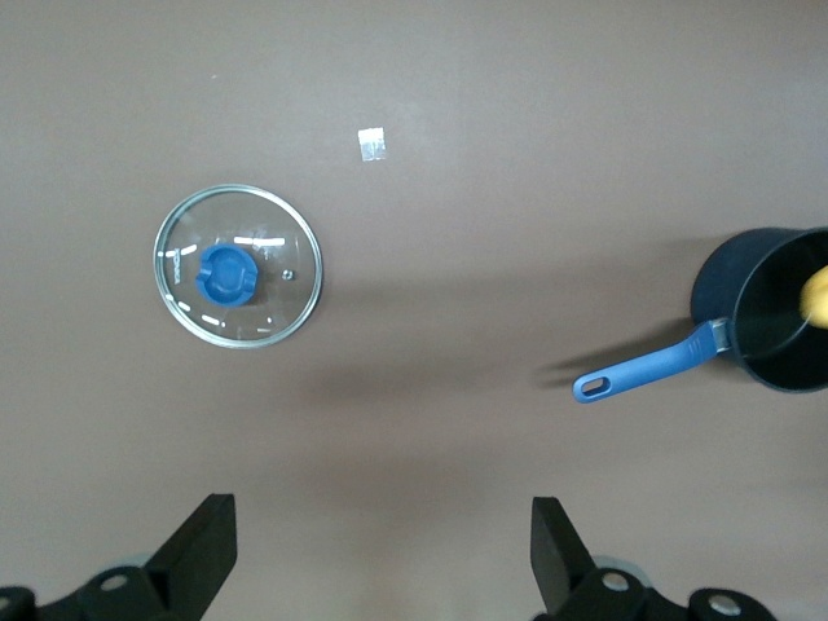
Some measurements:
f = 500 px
Measured left/right from the fingertips, the lid sits 16.2 centimeters to the left.
To bring the tool in line with the small white scrap, nudge it left.
Moving straight along its axis, the tool tip reaches the level of the small white scrap after 35.7 centimeters.
Along where the gripper points, the separation between its tips and the lid is 32.1 centimeters.
